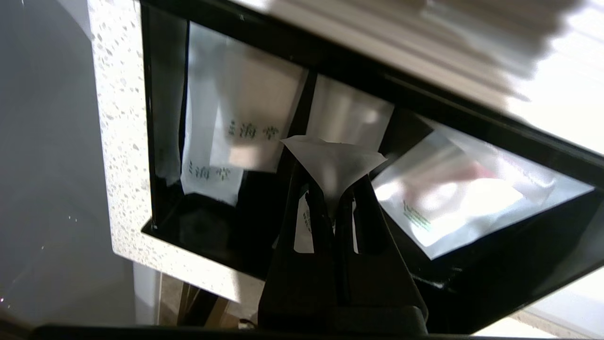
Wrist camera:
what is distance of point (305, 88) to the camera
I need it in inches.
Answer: 5.7 in
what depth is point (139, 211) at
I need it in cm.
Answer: 25.8 cm
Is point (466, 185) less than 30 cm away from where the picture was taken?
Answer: yes
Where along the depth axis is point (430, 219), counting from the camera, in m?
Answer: 0.165 m
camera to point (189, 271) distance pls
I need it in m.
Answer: 0.296 m
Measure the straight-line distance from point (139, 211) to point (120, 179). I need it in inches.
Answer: 1.3 in
